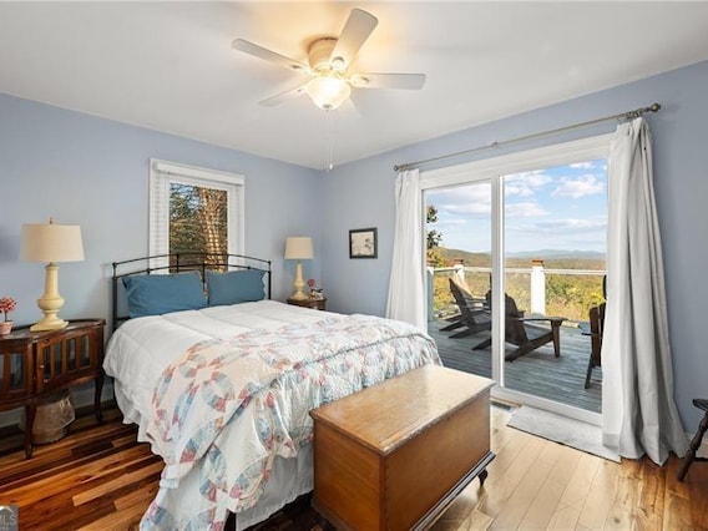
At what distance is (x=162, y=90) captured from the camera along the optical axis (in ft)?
8.27

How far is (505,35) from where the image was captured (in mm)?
2000

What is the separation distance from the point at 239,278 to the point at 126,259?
1.05 m

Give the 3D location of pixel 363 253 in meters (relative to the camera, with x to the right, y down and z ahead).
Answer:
(0.11, -0.15, 4.34)

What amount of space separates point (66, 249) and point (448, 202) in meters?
3.35

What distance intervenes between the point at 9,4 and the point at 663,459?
4.51m

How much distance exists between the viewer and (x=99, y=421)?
263cm

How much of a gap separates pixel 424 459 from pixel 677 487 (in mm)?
1629

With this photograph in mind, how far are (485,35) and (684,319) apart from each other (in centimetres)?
223

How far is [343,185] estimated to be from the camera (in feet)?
15.1

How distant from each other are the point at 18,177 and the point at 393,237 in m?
3.41

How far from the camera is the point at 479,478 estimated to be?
2054mm

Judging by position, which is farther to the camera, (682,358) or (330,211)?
(330,211)

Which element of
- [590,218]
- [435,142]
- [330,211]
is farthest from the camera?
[330,211]

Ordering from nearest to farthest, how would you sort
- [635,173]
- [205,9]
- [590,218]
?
[205,9], [635,173], [590,218]

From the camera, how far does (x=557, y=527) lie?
1.73 meters

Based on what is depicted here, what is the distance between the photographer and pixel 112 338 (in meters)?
2.70

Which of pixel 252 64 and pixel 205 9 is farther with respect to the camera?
pixel 252 64

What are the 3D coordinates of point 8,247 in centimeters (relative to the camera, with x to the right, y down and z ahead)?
(-263, -14, 251)

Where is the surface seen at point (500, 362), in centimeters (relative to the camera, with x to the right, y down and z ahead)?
(135, 90, 327)

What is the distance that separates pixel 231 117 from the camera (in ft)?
10.0

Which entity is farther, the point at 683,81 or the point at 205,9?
the point at 683,81

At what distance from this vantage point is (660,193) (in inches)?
96.8
